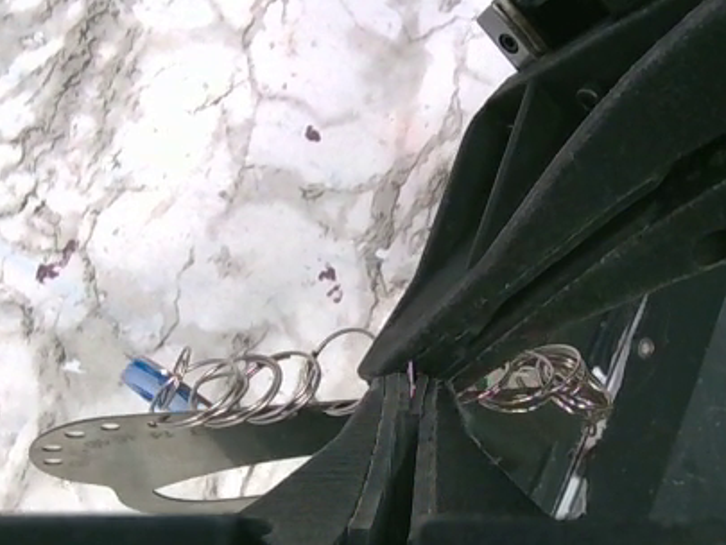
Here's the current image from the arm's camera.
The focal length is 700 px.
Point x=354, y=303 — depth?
The camera sees point x=354, y=303 at a depth of 0.390 m.
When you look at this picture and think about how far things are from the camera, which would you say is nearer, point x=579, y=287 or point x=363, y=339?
In the depth comparison of point x=579, y=287 and point x=363, y=339, the closer one is point x=579, y=287.
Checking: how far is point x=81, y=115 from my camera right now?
The camera depth at point x=81, y=115 is 0.368 m.
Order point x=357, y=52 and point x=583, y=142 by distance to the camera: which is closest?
In this photo, of point x=357, y=52 and point x=583, y=142, the one closer to the camera is point x=583, y=142.
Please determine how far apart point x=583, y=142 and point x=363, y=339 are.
The distance separating point x=583, y=142 and point x=363, y=339 is roughly 0.272 m.
